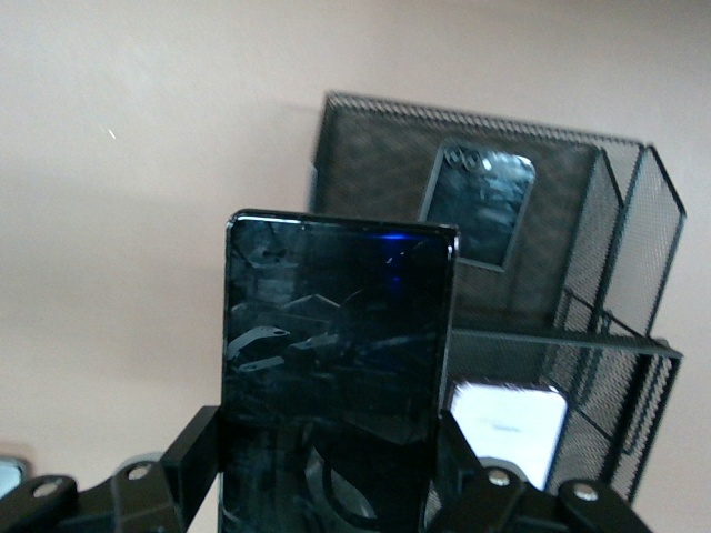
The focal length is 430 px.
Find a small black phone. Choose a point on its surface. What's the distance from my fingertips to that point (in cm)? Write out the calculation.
Where the fingertips would meet: pixel (329, 424), depth ≈ 16.4 cm
Small black phone: pixel (339, 302), depth ≈ 13.0 cm
Forward = object depth - fingertip depth = 13.0 - 16.4 = -3.4 cm
Right of the fingertips ≈ 0.5 cm
Down from the fingertips ≈ -4.9 cm
Distance = √(forward² + right² + down²) = √((-3.4)² + 0.5² + (-4.9)²) = 6.0 cm
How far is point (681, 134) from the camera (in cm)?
38.7
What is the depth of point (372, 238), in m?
0.13
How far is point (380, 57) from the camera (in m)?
0.36
